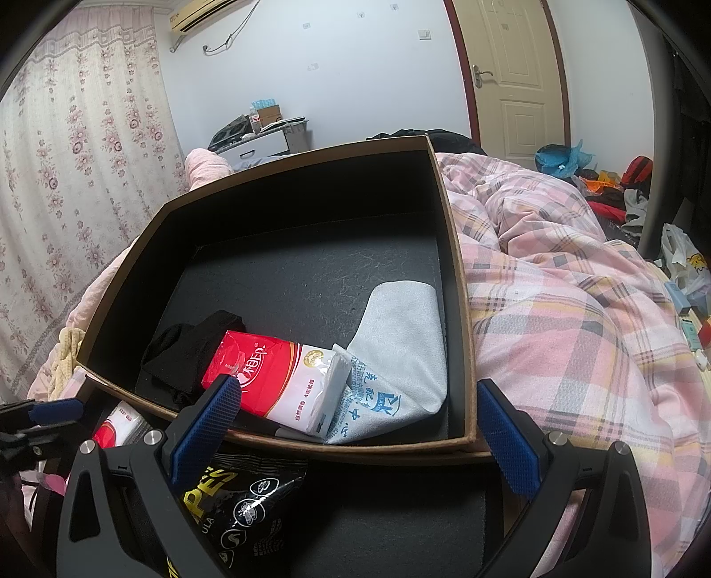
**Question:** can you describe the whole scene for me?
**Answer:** an open box with a black inside sits by a bed with pink plaid bedding, holding a red and white packet, a dark cloth and a pale grey fabric item. two gripper fingers with blue pads reach in from the bottom, near a shiny black packet. behind are a floral curtain, a pale wall with an air conditioner, a closed door and some clutter on the floor.

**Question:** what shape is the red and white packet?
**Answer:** roughly a rectangular block

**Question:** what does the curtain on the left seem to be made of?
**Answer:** fabric

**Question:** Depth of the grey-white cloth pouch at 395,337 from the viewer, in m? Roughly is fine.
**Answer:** Roughly 0.20 m.

